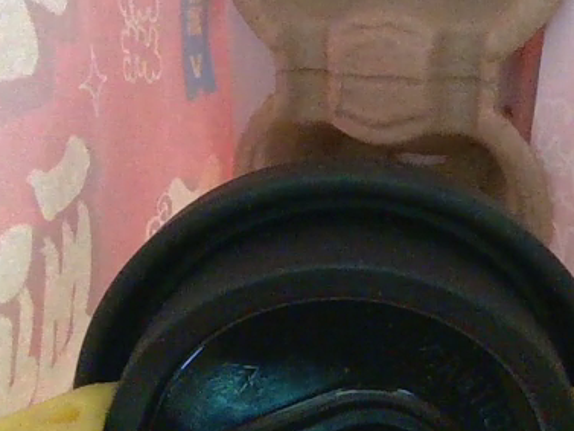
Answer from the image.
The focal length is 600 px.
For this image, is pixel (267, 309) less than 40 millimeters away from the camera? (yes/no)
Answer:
no
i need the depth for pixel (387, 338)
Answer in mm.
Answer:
76 millimeters
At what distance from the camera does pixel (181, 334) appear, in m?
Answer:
0.074 meters
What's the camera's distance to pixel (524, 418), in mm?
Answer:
75 millimeters
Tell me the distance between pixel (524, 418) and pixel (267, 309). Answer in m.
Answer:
0.036 meters
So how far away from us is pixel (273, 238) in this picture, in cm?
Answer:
8.2 centimeters
